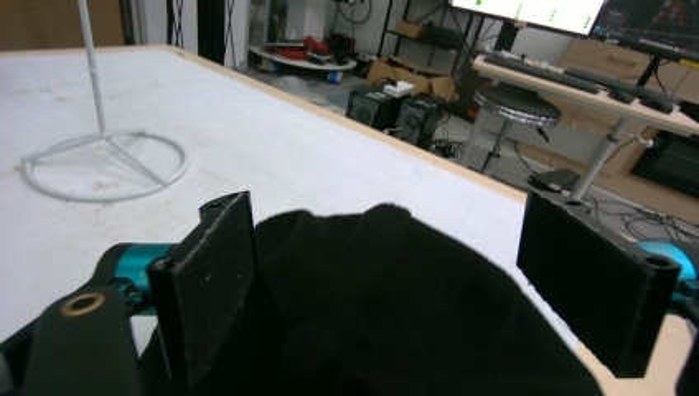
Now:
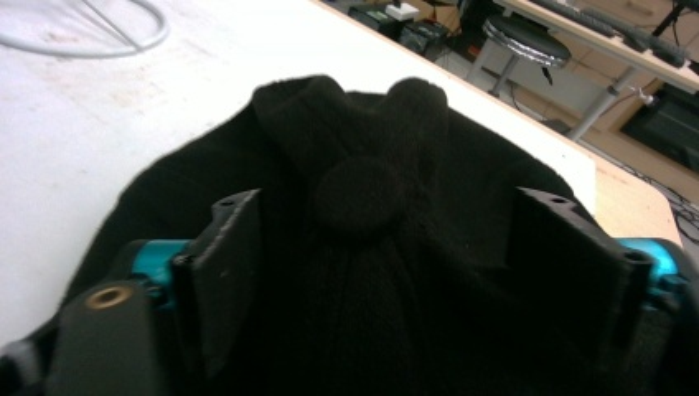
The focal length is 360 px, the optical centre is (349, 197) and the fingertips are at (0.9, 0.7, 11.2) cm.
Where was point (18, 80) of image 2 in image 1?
[74, 229]
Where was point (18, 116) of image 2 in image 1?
[74, 262]
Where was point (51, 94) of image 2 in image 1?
[99, 238]
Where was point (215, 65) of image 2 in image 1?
[227, 188]
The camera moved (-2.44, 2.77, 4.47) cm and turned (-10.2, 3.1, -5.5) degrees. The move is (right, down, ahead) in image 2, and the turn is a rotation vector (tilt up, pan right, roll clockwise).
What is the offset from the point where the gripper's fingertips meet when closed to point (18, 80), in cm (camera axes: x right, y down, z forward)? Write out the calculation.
Same point in image 1: (74, 229)
Lens distortion: small
With the camera's turn undone = (74, 229) rotated by (10.2, -3.1, 5.5) degrees = (41, 136)
Parallax in y = 136 − 80 = 56 px
Pixels from centre = 136 − 197 = -61 px
Depth = (focal length × move down − pixels from centre × move ahead) ÷ parallax = (360 × 2.77 − (-61) × 4.47) ÷ 56 = (997.2 − (-272.67)) ÷ 56 = 1269.87 ÷ 56 = 22.7 cm
Right of the camera ≈ -21.0 cm
Down from the camera ≈ -7.5 cm
From the fingertips = (right, down, depth) − fingertips = (-21.0, -7.5, 22.7) − (0.9, 0.7, 11.2) = (-21.9, -8.2, 11.5) cm
If I closed now, would that point be between the fingertips? no
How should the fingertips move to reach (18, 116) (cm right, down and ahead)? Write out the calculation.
Same point in image 1: (74, 262)
Lens distortion: small
With the camera's turn undone = (74, 262) rotated by (10.2, -3.1, 5.5) degrees = (43, 170)
Parallax in y = 170 − 116 = 54 px
Pixels from centre = 170 − 197 = -27 px
Depth = (focal length × move down − pixels from centre × move ahead) ÷ parallax = (360 × 2.77 − (-27) × 4.47) ÷ 54 = (997.2 − (-120.69)) ÷ 54 = 1117.89 ÷ 54 = 20.7 cm
Right of the camera ≈ -19.2 cm
Down from the camera ≈ -4.7 cm
From the fingertips = (right, down, depth) − fingertips = (-19.2, -4.7, 20.7) − (0.9, 0.7, 11.2) = (-20.1, -5.4, 9.5) cm
If I closed now, would that point be between the fingertips? no
